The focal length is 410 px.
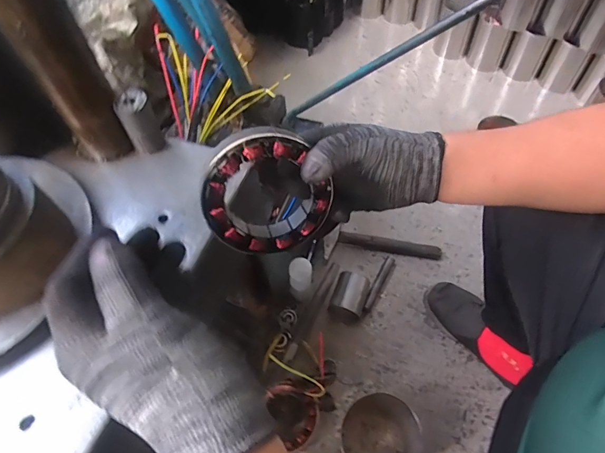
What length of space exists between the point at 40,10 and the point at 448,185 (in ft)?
1.351

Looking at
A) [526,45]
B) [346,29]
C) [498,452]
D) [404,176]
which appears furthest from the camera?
[346,29]

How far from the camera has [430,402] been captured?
0.766 m

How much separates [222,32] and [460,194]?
39.8 centimetres

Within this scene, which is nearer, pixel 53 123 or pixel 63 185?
pixel 63 185

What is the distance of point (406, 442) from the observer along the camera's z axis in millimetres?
734

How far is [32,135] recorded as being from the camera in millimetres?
541

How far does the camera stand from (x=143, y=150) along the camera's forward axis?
1.802ft

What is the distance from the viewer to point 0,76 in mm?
498

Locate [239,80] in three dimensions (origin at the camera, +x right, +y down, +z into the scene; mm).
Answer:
(-93, -222, 640)

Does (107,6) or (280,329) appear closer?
(107,6)

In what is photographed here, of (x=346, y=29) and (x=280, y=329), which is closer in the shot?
(x=280, y=329)

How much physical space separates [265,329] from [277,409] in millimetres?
152

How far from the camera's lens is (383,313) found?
876mm

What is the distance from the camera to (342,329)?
2.809 feet

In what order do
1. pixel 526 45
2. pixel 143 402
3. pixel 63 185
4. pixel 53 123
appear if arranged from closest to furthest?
pixel 143 402, pixel 63 185, pixel 53 123, pixel 526 45

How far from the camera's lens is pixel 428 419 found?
2.468 feet

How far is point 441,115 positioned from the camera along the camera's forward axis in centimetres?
121.3

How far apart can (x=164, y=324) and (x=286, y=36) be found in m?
1.407

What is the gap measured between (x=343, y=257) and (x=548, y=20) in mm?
928

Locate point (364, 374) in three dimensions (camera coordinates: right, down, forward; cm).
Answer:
(12.6, 29.3, 80.4)

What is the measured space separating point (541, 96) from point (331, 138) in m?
1.204

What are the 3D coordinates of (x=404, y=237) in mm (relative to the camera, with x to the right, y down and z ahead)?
(256, 29, 996)
